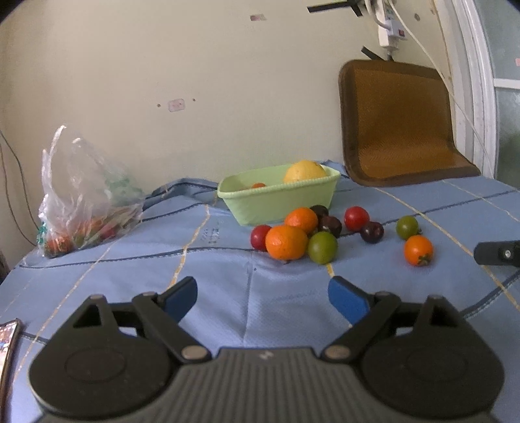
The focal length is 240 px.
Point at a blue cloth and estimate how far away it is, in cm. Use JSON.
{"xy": [255, 300], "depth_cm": 19.2}
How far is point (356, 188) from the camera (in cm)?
42.7
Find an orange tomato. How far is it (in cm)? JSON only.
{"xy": [418, 247], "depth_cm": 18.4}
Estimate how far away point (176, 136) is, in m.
0.46
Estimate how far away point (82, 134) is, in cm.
41.3
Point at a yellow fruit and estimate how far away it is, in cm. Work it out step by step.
Location: (305, 169)
Endpoints: (285, 173), (321, 167)
Apparent span = √((321 − 285)² + (173 − 167)²) = 36 px
Physical span ≈ 5.4 cm
Distance from the camera = focal length × physical span / apparent span = 240 × 5.4 / 36 = 36.0 cm
